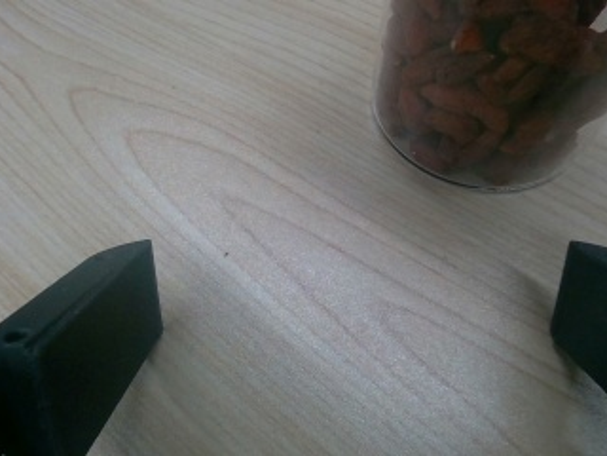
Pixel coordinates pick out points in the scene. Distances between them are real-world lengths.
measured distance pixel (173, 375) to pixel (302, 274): 1.4 inches
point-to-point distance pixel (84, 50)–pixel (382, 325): 5.0 inches
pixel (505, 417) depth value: 3.2 inches
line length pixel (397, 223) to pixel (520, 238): 1.2 inches
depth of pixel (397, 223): 4.0 inches
